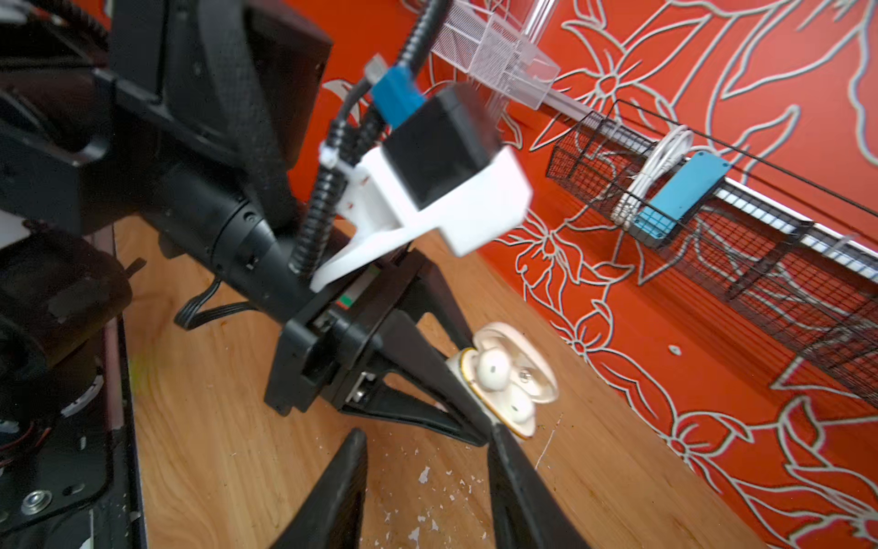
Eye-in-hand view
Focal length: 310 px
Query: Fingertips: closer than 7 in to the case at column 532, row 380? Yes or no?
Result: Yes.
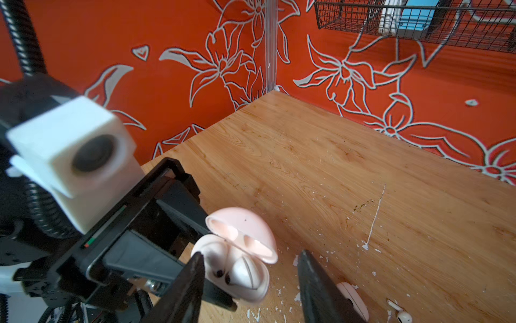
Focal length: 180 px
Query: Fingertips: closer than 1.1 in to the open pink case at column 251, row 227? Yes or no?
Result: Yes.
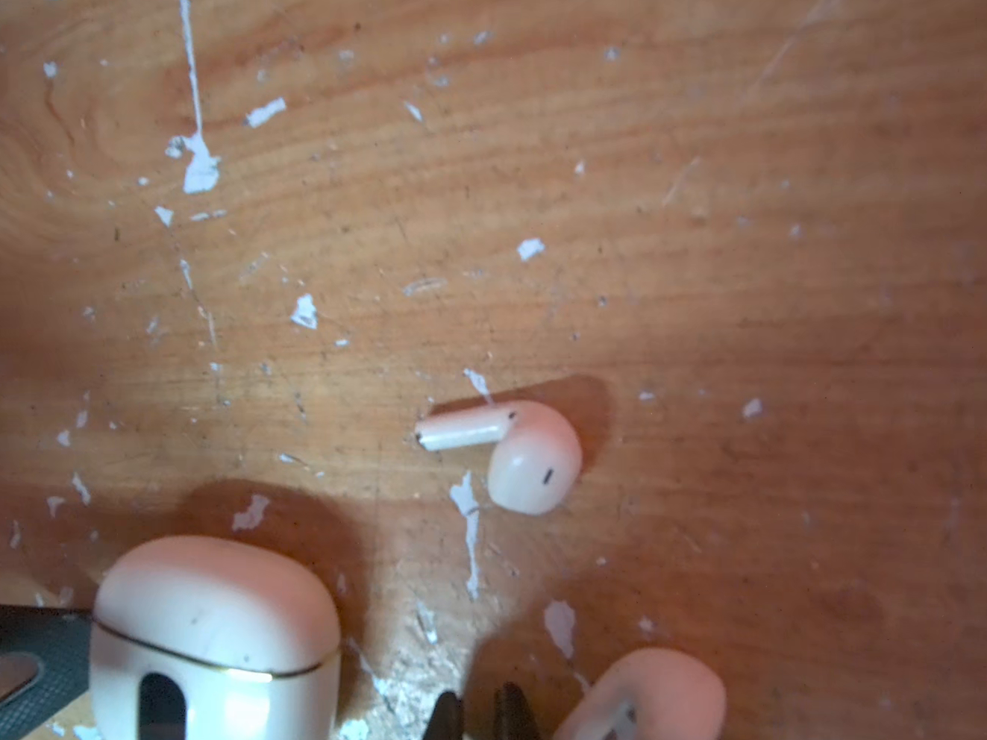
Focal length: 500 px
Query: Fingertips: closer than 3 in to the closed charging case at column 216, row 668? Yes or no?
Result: Yes.
